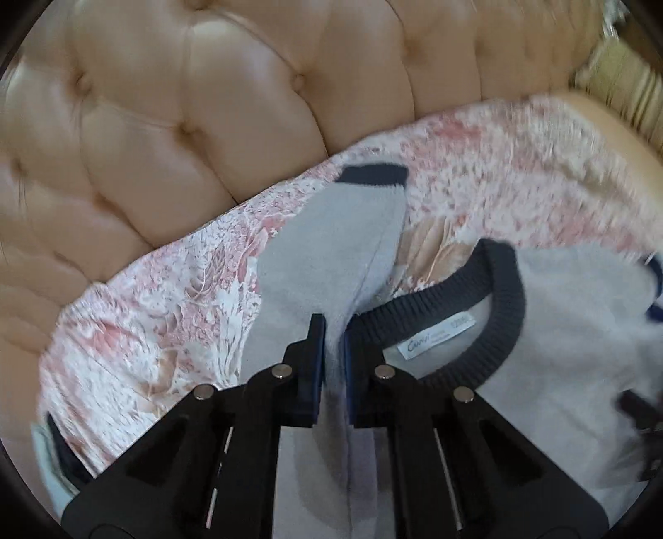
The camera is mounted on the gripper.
Tell me the distance from the camera to the spot at pixel <252, 392>.
A) 68 mm B) 120 mm
A)
Tell me the distance from the camera to the spot at pixel <256, 395>.
A) 44 mm B) 100 mm C) 67 mm D) 151 mm
C)
Tell me the distance from the camera to the spot at pixel <428, 299>.
A) 277 mm B) 40 mm C) 76 mm D) 145 mm
D)
